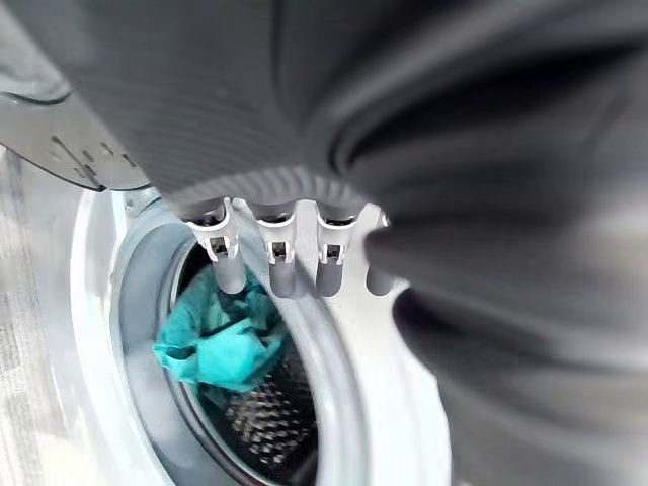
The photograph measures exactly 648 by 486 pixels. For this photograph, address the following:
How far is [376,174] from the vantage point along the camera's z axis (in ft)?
0.228

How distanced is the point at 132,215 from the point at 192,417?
0.318m

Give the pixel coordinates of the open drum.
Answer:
(258, 430)

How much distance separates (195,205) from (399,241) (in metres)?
0.081

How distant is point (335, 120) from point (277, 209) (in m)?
0.074

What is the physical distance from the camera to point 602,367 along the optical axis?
0.182 feet

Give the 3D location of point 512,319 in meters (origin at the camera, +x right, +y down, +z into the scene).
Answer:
(0.034, 0.011, 0.060)

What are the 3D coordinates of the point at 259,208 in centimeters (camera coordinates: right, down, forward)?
(-3.0, -2.2, 13.3)

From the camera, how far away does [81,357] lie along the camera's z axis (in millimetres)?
461

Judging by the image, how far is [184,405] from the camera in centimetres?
49.8

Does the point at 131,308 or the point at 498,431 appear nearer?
the point at 498,431

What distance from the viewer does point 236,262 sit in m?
0.170

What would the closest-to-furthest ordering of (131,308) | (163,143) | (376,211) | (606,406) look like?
(606,406)
(163,143)
(376,211)
(131,308)

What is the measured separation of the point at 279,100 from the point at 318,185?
0.100 ft

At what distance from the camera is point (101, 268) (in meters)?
0.403

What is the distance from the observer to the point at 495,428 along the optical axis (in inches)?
2.92

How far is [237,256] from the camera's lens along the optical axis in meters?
0.165

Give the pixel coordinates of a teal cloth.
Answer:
(219, 340)

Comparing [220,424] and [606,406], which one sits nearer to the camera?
[606,406]

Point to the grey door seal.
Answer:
[305,334]
